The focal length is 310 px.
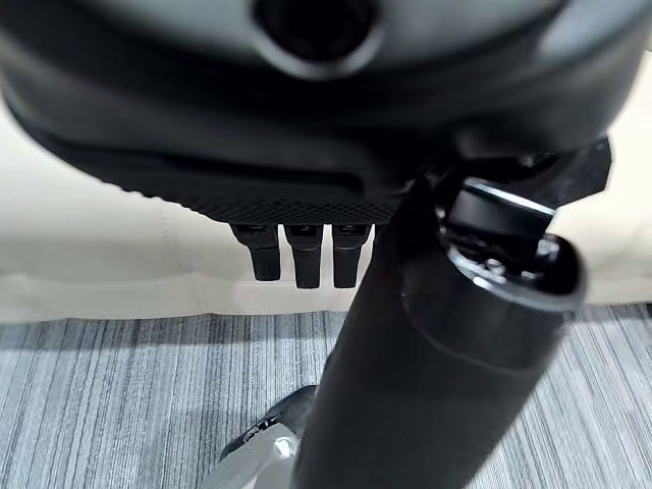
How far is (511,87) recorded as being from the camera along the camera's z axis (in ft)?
0.177

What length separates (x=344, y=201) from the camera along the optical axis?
7.6 centimetres

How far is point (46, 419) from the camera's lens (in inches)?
21.41

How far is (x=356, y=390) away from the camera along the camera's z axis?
0.293ft

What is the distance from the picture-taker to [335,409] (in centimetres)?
9.4

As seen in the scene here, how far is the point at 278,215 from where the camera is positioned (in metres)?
0.087

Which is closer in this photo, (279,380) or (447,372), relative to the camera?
(447,372)

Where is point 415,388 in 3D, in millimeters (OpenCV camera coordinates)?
(19, 34, 79)

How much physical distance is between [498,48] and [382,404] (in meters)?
0.082

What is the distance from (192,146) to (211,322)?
64.7 cm

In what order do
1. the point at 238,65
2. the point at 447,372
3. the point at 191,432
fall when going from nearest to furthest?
1. the point at 238,65
2. the point at 447,372
3. the point at 191,432

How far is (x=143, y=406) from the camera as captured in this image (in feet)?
1.884

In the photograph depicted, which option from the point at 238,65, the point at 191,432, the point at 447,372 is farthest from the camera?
the point at 191,432

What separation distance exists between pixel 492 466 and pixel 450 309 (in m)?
0.723

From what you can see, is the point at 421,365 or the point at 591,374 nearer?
the point at 421,365

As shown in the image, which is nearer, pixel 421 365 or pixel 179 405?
pixel 421 365

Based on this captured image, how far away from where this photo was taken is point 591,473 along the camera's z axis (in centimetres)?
64.2

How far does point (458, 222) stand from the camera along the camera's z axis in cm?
6.0

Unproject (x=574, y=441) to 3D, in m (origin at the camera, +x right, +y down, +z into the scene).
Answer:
(0.503, 0.400, 0.662)

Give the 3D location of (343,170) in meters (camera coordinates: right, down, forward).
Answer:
(0.001, -0.019, 0.069)

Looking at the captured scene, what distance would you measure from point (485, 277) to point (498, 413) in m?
0.041

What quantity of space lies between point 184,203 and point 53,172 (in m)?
0.348
